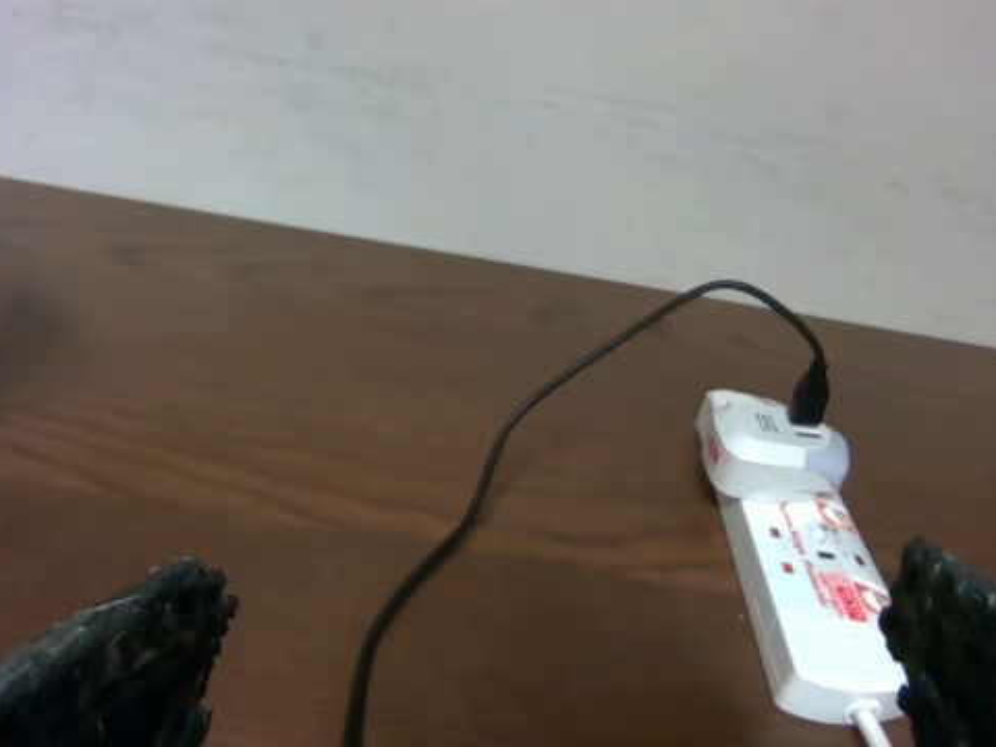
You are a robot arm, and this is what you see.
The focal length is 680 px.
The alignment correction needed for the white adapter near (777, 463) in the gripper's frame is 11.8 centimeters right and 11.1 centimeters down.
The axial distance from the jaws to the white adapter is 21.5 centimeters.
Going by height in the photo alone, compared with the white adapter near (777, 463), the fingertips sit lower.
